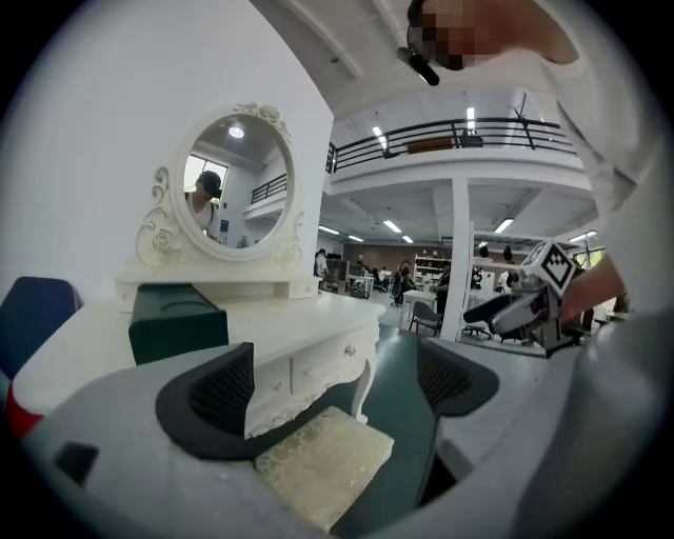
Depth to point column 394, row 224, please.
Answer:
Approximately 489 centimeters.
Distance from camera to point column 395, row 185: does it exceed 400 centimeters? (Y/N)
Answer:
N
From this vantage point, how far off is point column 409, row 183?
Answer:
About 233 centimeters.
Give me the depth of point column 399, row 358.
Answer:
I'd say 152 centimeters.
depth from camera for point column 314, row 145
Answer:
The camera is 80 centimeters from point column 314, row 145.
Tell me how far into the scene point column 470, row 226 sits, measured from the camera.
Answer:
Depth: 178 centimeters.
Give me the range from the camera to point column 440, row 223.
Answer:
425 centimeters or so.
